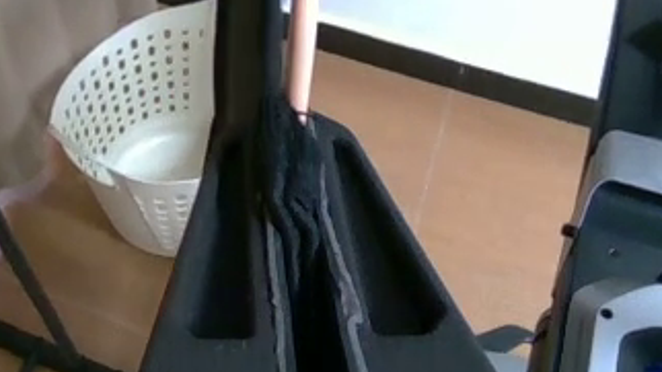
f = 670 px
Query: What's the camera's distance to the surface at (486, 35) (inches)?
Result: roughly 61 inches
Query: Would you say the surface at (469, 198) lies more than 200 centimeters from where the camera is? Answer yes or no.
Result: no
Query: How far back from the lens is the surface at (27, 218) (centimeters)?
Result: roughly 136 centimeters
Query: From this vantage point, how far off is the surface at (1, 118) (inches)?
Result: roughly 46 inches
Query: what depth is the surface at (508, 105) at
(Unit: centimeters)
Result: roughly 169 centimeters
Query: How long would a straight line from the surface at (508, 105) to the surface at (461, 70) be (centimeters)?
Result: roughly 15 centimeters
